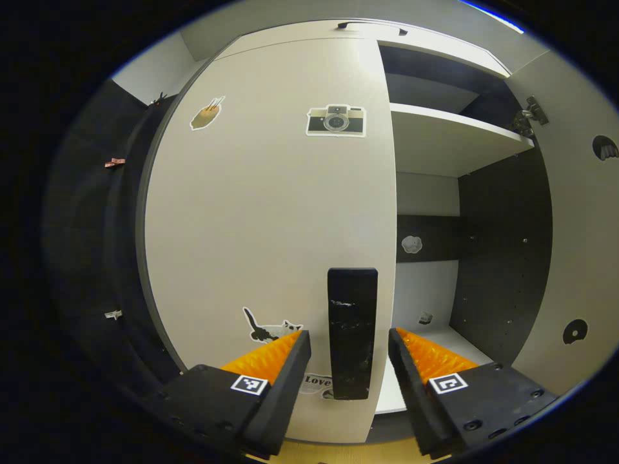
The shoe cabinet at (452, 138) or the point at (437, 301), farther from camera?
the point at (437, 301)

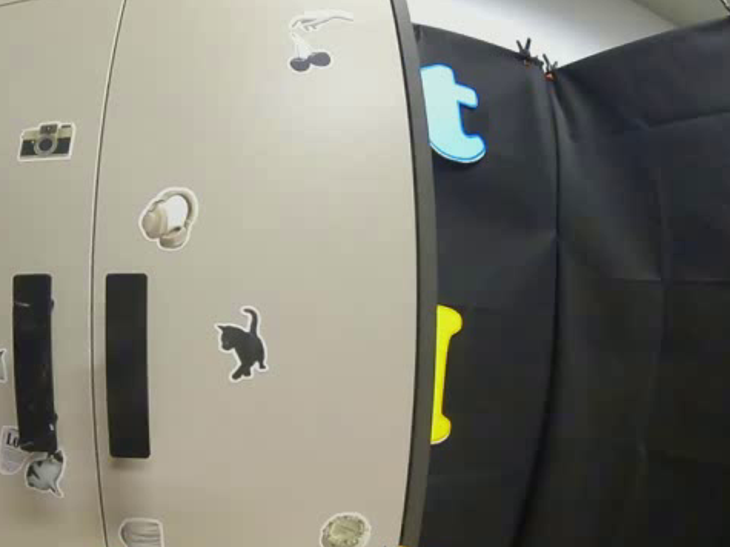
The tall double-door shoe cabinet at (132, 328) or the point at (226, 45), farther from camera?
the point at (226, 45)

